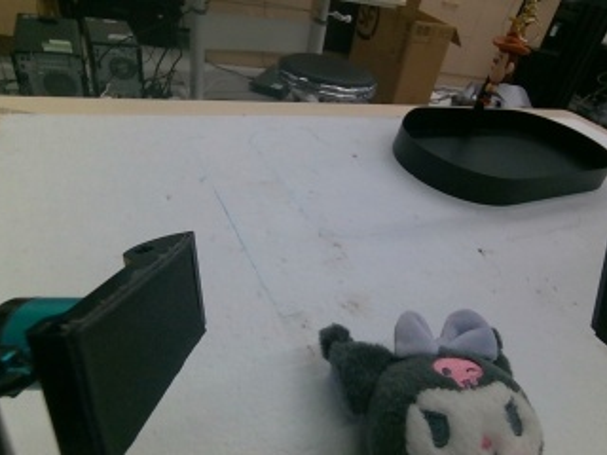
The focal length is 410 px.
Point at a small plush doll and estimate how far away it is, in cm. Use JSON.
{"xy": [435, 393], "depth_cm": 14.8}
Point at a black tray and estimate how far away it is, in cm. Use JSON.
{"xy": [499, 156], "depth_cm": 49.0}
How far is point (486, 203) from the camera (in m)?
0.382
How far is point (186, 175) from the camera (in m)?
0.311
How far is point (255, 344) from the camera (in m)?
0.206
